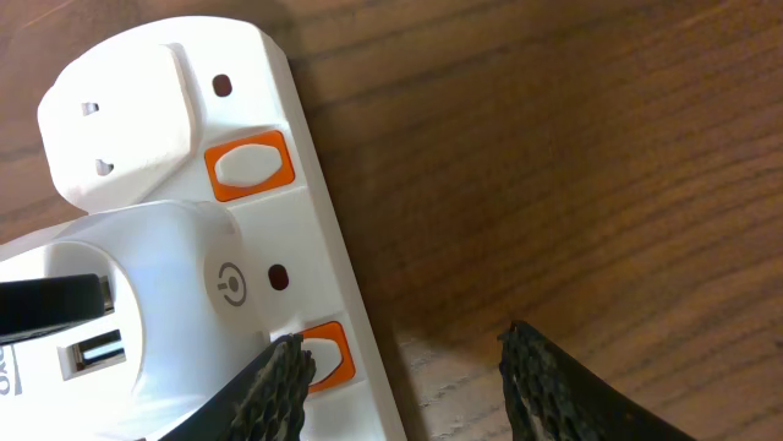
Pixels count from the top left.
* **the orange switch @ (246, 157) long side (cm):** 2
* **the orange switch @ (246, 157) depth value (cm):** 11
